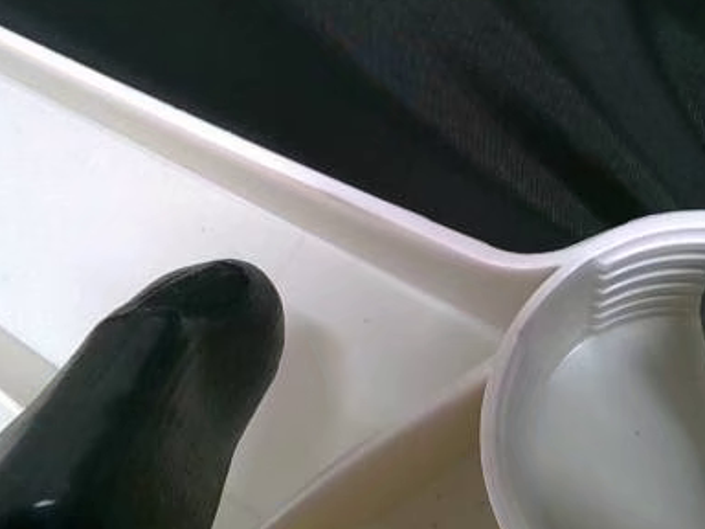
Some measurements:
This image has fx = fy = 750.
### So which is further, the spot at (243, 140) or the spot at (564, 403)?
The farther one is the spot at (243, 140).

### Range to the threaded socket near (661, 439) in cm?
Approximately 10.7 cm.

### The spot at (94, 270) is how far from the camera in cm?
The depth is 16.3 cm.

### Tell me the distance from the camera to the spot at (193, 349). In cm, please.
Maybe 7.6 cm.

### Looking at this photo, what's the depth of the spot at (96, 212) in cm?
Approximately 16.8 cm.

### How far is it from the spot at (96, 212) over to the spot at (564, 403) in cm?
Best guess: 10.8 cm.

